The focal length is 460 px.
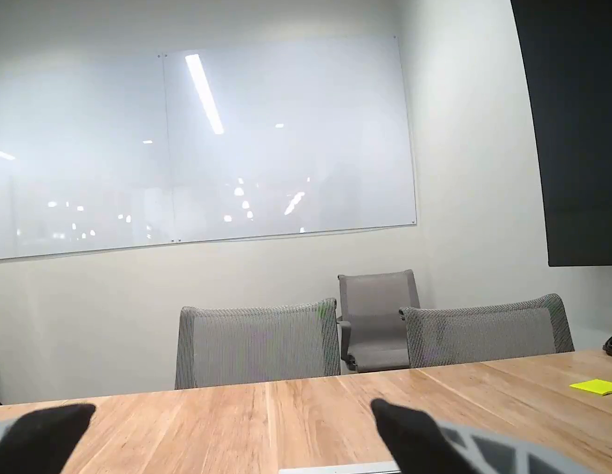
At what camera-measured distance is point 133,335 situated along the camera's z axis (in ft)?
8.649

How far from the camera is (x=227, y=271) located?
273.1cm

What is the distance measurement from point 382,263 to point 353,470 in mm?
2328

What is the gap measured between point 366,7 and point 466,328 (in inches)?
96.80

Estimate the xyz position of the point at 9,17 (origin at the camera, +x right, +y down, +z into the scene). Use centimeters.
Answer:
(-196.7, -154.8, 274.8)

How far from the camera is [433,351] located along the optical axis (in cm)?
114.2

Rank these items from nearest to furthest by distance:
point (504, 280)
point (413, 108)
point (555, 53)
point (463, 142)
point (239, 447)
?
point (239, 447) → point (555, 53) → point (504, 280) → point (463, 142) → point (413, 108)

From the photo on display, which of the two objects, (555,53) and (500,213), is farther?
(500,213)

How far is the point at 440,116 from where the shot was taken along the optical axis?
245.0 cm

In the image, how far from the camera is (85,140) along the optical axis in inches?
107.28

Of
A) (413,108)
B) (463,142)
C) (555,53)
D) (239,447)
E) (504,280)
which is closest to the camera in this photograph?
(239,447)

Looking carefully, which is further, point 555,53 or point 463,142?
point 463,142

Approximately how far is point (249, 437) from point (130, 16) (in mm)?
2968

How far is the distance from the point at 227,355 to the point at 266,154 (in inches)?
71.30

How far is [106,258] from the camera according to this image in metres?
2.667

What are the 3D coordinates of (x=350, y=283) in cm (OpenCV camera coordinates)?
(26.6, 26.1, 269.2)

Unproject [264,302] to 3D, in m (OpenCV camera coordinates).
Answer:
(-0.237, 0.385, 2.734)

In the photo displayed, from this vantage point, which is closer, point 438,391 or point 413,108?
point 438,391

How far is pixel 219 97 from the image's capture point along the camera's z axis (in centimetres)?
282.7

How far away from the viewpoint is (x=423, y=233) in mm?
2789

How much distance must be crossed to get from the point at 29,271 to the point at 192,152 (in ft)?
4.239

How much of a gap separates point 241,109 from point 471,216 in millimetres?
1496

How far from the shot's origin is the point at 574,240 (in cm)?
126.9
